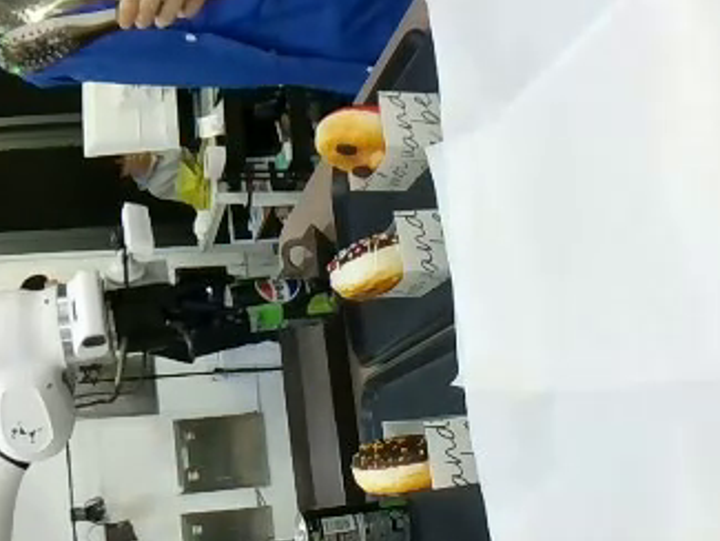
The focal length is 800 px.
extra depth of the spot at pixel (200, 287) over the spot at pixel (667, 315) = 0.418 metres
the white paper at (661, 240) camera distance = 0.385 metres
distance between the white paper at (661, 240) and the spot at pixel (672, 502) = 0.131 metres
